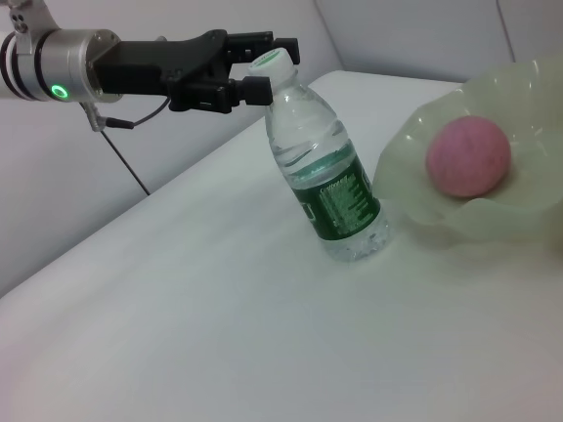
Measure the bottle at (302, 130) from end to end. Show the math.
Real size ≈ 18.0 cm
Endpoints: (264, 53), (365, 255)
Size in the image = sqrt((365 - 264)^2 + (255 - 53)^2) = 226 px
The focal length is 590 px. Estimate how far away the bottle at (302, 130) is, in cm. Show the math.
Depth = focal length * real size / size in the image = 590 * 18.0 / 226 = 47.0 cm
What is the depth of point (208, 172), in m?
0.824
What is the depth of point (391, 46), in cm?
76.4
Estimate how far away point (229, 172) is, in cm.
78.7
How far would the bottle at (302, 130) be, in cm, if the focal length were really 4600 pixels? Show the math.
Depth = focal length * real size / size in the image = 4600 * 18.0 / 226 = 366.4 cm
